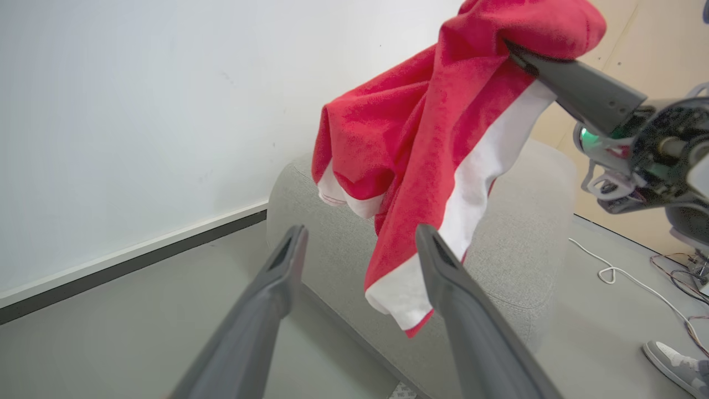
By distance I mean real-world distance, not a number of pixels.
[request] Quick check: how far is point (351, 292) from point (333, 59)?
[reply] It's about 0.676 m.
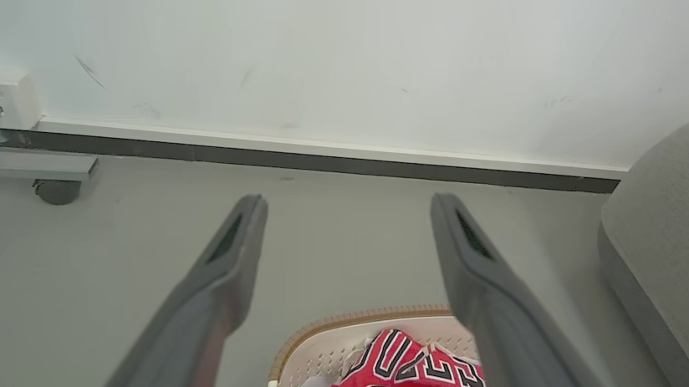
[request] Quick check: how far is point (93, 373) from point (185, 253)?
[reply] It's about 0.201 m.
